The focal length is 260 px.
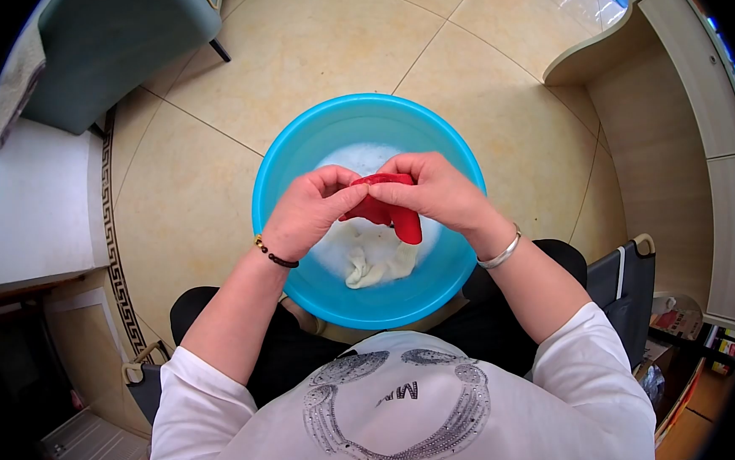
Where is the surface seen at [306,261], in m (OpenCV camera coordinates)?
(-0.112, 0.057, 0.468)

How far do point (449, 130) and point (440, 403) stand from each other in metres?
0.37

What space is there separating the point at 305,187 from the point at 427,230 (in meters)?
0.30

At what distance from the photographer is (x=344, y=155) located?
1.608 ft

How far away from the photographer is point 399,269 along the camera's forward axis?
19.13 inches

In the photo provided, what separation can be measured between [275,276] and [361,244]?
25.7 centimetres

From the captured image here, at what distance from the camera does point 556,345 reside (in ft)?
0.70

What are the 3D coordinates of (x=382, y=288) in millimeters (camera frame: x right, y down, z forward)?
(27, 106, 470)

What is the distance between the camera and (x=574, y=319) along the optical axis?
0.21 m

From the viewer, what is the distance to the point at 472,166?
0.38 metres

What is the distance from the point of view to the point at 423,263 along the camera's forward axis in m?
0.48

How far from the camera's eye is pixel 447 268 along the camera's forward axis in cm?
42.5

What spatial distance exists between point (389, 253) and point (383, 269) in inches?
1.29

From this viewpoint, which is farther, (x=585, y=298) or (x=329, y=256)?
(x=329, y=256)

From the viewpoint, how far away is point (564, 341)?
20.5cm

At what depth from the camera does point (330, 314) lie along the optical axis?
368mm

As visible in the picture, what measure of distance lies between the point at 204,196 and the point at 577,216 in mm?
1314

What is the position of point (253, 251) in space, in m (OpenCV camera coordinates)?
(-0.110, 0.021, 0.235)

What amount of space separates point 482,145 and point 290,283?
0.68 metres

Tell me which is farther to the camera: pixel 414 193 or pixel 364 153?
pixel 364 153
